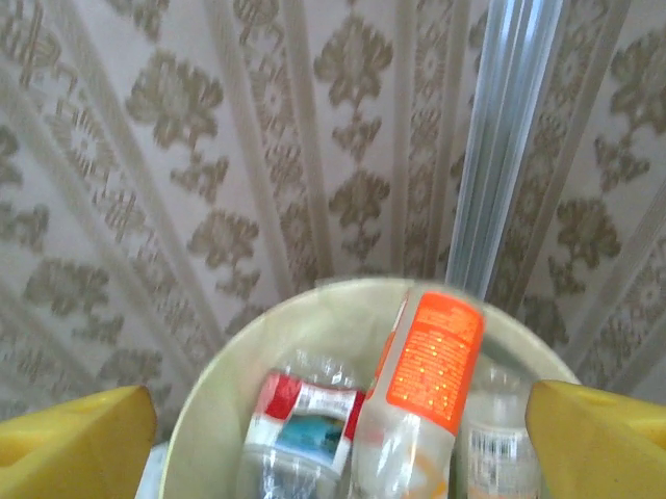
Counting only the direction the gripper points, the bottle at 497,465 is ahead of the jaw tips by 4.4 inches.
The left/right gap between the gripper fingers and the bottle at 497,465 measures 4.2 inches right.
The end-effector-frame vertical offset from the gripper line to the bottle at 497,465 comes out to 6.8 inches down.
